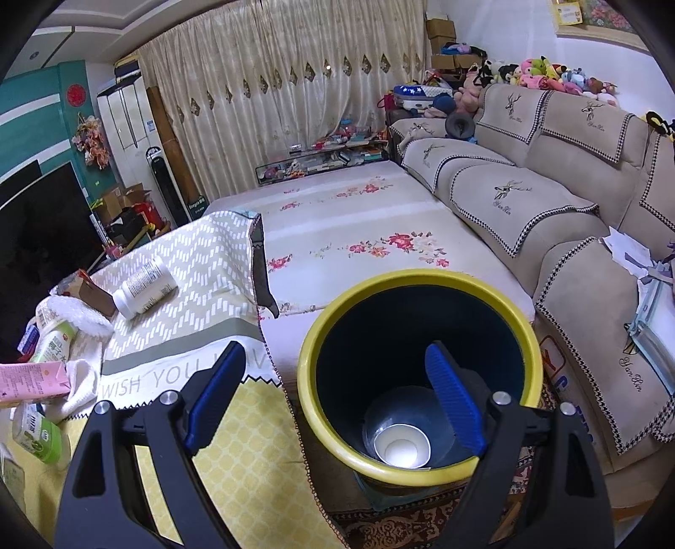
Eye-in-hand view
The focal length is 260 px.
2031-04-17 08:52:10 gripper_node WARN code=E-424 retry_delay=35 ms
how far past the bin at (418, 372) is the beige sofa at (549, 203), depth-wise
Use millimeters. Roughly is fine.
309 millimeters
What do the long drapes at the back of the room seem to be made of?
They seem to be made of fabric.
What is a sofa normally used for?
Sitting and relaxing
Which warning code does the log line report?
E-424
Which of pixel (473, 281) and pixel (338, 113) is the camera farther from?
pixel (338, 113)
Let me know the depth of the white pill bottle at (146, 287). Use millimeters. Roughly is fine.
246 millimeters
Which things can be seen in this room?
In view are a sofa, curtains, stuffed toys, a yellow-rimmed bin, a white cup, a television, bottles and cardboard boxes.
